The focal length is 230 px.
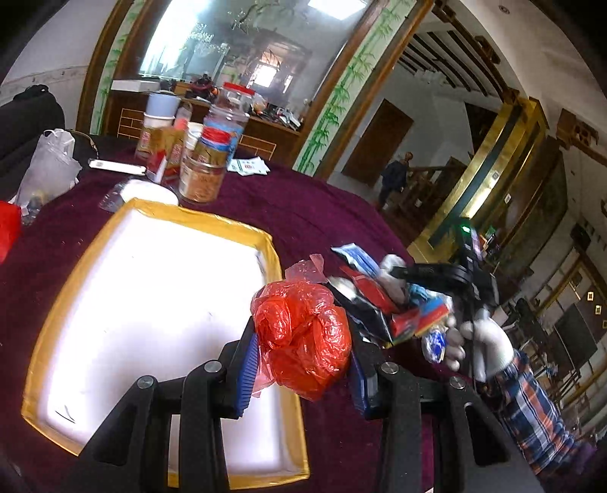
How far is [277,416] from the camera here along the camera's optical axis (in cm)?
19.2

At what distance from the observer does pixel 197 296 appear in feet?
0.83

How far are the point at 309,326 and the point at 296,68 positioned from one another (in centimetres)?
149.2

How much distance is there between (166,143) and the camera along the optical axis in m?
0.34

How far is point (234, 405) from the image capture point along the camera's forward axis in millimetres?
63

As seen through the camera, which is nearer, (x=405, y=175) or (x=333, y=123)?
(x=333, y=123)

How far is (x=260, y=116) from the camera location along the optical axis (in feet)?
3.63

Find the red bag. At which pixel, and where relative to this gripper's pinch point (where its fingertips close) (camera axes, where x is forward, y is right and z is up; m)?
(303, 334), offset (-0.033, 0.002, 0.004)

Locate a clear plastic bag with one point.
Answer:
(49, 167)

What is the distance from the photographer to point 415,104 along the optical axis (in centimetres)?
369.6

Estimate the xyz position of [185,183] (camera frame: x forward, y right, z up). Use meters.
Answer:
(0.371, -0.209, 0.142)

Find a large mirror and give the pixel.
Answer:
[235, 49]

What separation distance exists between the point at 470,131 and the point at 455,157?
794mm

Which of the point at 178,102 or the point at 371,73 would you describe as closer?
the point at 178,102

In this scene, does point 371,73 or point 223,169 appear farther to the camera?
point 371,73

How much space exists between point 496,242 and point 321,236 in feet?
9.08

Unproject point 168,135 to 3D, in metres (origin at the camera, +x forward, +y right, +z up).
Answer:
(0.336, -0.244, 0.235)

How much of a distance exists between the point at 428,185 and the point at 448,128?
2194 millimetres

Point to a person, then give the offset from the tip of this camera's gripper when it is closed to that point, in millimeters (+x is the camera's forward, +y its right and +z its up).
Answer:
(394, 178), offset (2855, 1341, 1232)

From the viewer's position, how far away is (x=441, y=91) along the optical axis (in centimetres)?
313.0

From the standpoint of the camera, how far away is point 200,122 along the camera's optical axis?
998mm

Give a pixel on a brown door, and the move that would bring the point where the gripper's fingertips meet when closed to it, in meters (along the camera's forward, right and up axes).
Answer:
(375, 140), offset (4.179, 1.594, 2.633)

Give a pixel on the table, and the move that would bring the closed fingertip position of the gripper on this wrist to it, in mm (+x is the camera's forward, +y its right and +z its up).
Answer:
[303, 204], offset (479, 9, 187)
